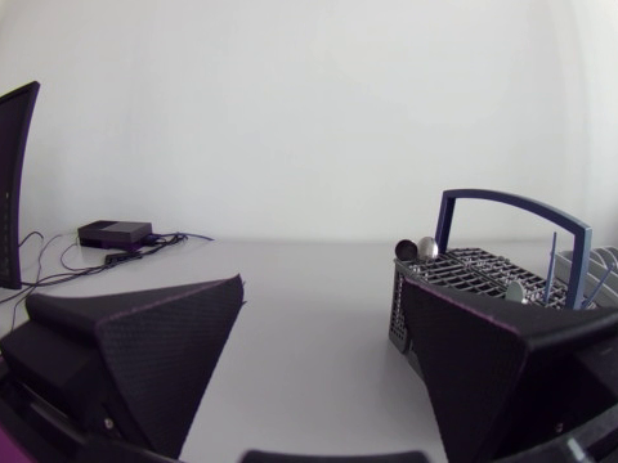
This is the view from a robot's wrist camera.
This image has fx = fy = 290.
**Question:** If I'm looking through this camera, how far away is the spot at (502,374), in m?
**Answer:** 0.043

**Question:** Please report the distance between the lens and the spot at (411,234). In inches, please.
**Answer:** 31.8

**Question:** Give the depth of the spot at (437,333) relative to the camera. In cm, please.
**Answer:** 7.4

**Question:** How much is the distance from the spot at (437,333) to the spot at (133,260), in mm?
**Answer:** 753

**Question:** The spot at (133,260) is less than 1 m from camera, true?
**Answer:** Yes

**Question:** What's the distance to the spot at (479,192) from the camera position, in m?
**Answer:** 0.274

